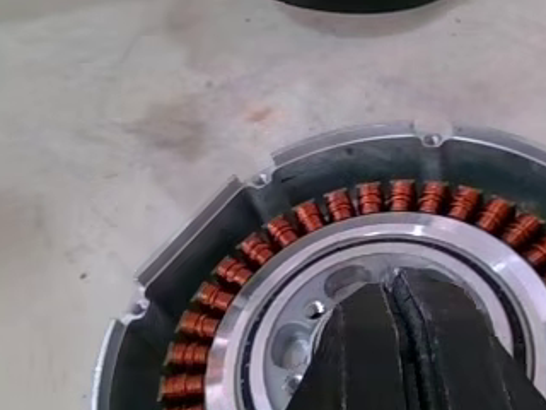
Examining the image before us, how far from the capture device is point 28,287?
6.62 inches

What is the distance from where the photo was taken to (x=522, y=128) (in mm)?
157

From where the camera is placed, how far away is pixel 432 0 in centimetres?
19.0

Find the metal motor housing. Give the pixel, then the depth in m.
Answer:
[191, 255], 0.131 m

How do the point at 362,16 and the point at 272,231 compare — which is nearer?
the point at 272,231

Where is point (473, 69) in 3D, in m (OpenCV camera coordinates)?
(0.052, -0.035, 0.174)

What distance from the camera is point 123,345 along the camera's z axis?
120 millimetres

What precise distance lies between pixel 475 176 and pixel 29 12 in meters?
0.184

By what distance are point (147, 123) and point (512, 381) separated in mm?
146

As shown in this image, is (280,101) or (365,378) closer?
(365,378)

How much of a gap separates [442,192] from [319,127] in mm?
55

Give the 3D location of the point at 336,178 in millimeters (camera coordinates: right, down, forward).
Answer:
(13, -5, 136)

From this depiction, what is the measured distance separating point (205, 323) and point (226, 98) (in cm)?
8.5

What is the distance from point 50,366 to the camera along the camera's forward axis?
0.497ft

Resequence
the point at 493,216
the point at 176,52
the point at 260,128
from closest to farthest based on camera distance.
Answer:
the point at 493,216, the point at 260,128, the point at 176,52

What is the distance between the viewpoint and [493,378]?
0.067 meters

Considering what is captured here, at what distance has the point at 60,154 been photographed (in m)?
0.197

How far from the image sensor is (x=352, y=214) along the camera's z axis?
0.432ft
